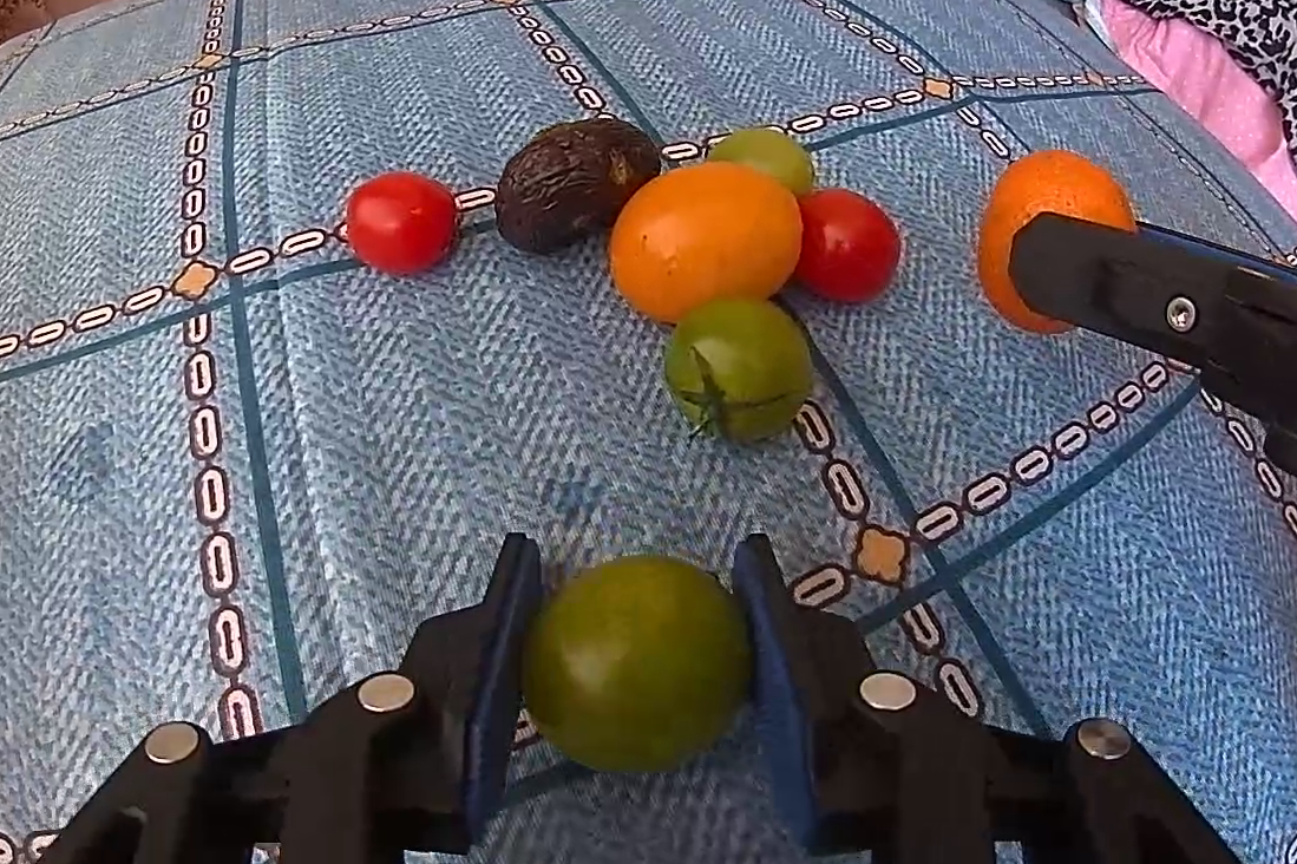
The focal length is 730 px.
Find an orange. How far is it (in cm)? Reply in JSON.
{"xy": [714, 228], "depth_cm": 15.0}
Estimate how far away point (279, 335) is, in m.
0.158
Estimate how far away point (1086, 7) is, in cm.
108.0
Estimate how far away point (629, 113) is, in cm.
21.8
